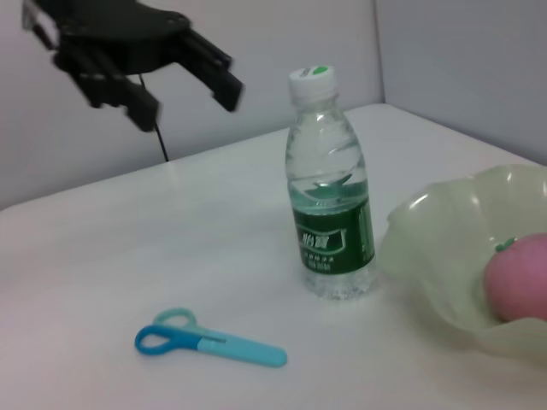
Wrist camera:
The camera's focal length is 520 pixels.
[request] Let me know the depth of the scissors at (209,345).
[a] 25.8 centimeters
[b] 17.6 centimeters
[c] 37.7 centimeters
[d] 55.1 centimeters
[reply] c
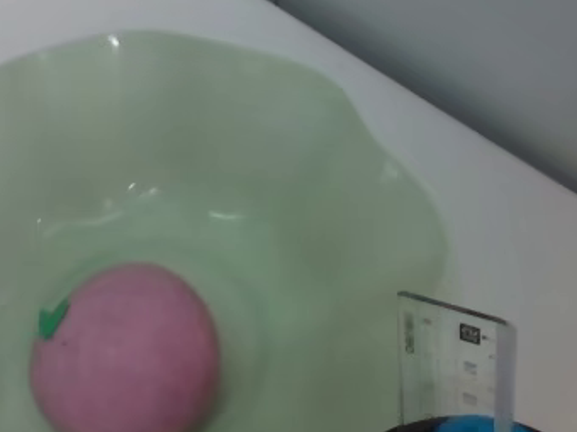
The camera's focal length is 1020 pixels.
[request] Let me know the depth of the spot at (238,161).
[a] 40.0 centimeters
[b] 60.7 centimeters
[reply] a
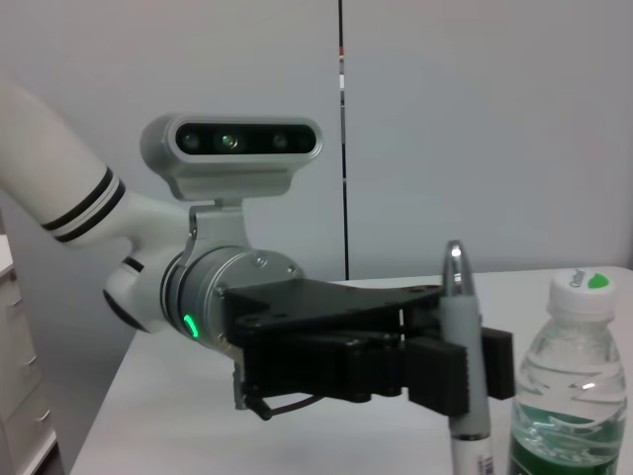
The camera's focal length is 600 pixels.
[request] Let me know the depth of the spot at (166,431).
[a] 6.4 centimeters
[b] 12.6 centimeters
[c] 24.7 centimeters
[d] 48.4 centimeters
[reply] d
